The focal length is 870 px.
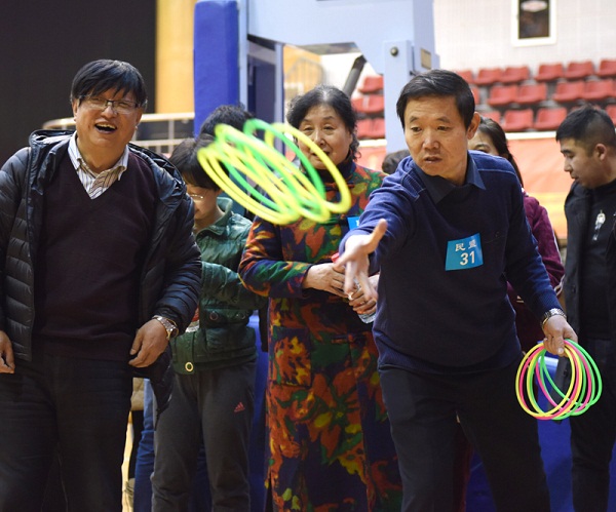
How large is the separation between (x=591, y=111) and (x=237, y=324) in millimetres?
1733

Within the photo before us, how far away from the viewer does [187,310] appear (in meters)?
2.83

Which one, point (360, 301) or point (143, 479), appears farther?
point (143, 479)

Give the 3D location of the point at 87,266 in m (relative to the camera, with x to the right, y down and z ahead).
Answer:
(-0.67, 0.03, 2.64)

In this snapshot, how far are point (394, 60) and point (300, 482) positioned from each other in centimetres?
290

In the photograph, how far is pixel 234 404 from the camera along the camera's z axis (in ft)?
11.2

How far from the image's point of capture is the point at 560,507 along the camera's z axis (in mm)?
3803

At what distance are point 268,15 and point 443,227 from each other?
128 inches

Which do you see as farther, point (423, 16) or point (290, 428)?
point (423, 16)

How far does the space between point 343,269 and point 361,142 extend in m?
8.80

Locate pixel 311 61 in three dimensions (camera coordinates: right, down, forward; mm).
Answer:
(56, -3033, 13484)

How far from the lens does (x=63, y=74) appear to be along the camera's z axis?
12.3m

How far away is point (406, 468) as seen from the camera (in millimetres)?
2527

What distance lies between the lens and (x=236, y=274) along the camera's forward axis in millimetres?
3377

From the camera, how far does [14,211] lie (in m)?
2.62

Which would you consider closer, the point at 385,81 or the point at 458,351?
the point at 458,351

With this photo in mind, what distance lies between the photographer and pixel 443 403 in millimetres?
2596

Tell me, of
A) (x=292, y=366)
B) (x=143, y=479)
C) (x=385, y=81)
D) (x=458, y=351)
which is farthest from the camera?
(x=385, y=81)

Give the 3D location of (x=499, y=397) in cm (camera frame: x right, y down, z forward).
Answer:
(58, 43, 263)

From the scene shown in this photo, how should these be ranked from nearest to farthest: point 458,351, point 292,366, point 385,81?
point 458,351, point 292,366, point 385,81

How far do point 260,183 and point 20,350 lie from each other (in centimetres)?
88

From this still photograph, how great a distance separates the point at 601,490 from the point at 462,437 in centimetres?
78

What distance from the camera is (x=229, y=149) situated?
2926 millimetres
